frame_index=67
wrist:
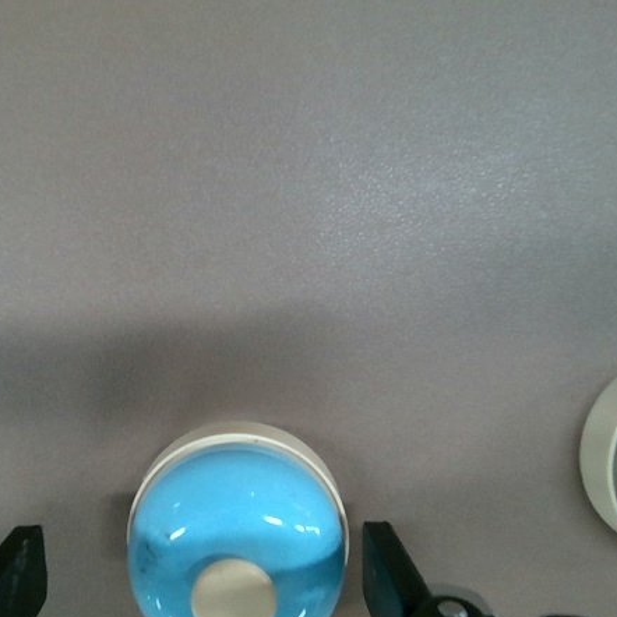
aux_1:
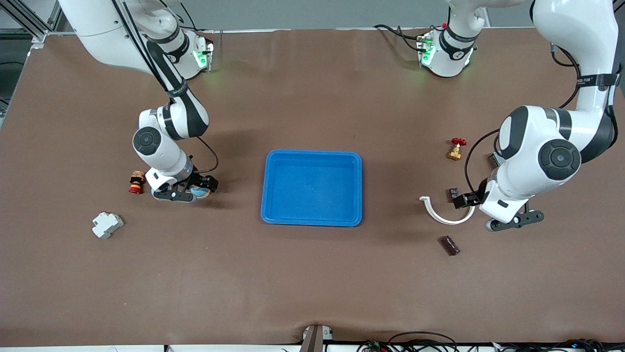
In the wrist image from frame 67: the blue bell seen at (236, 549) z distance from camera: 5.1 inches
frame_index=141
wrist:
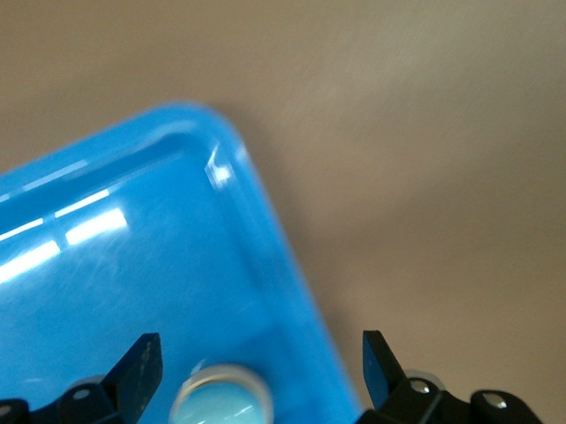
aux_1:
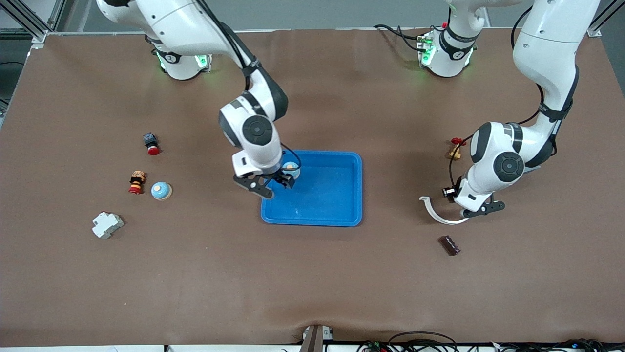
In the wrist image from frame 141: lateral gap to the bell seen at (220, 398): left: 1.2 inches
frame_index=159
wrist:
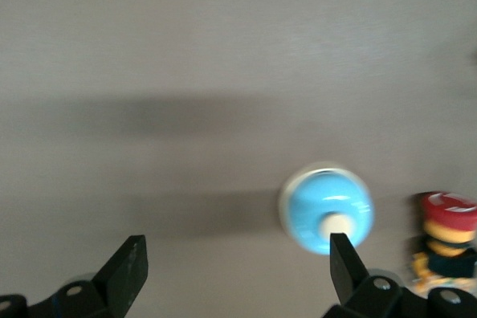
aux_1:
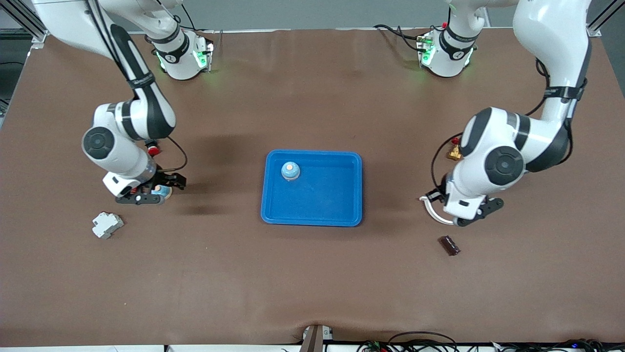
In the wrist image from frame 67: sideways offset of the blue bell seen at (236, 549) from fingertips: right: 0.4 inches
